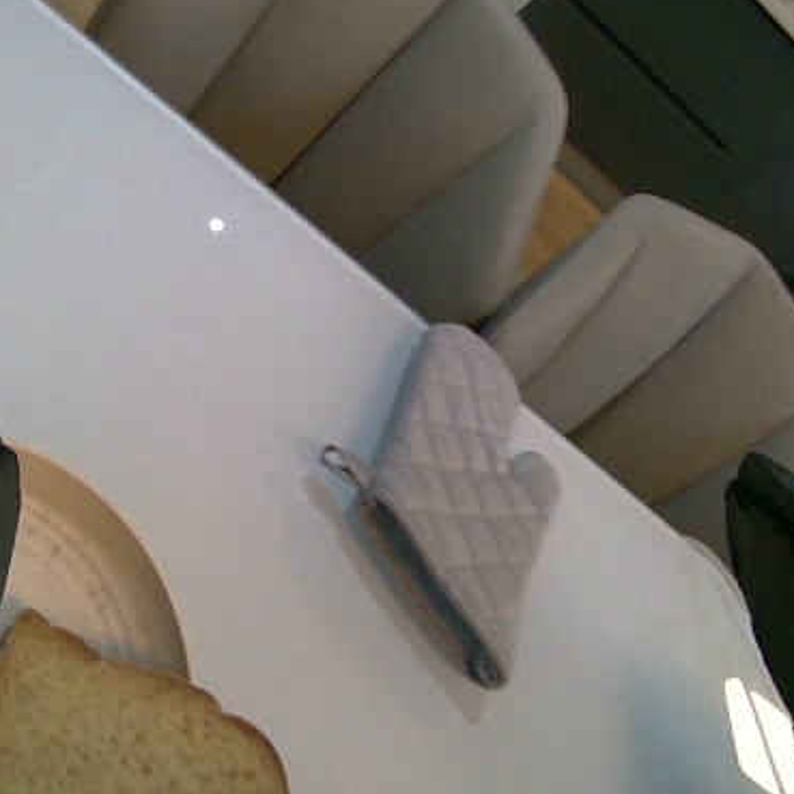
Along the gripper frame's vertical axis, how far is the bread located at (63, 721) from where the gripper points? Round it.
You'd move 26 centimetres down.
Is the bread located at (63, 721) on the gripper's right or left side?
I'd say left.
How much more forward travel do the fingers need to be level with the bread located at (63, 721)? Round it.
14 centimetres or so.
